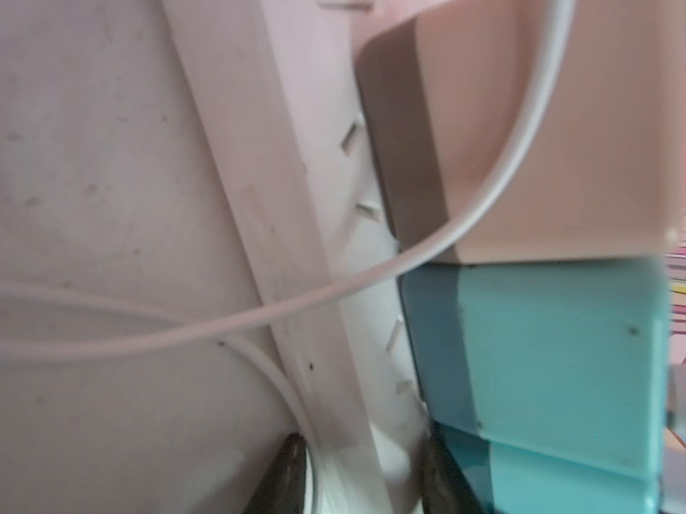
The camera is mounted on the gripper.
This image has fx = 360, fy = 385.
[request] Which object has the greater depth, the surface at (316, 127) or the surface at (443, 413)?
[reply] surface at (443, 413)
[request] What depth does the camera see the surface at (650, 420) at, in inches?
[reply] 2.5
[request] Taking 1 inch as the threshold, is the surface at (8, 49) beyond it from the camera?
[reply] Yes
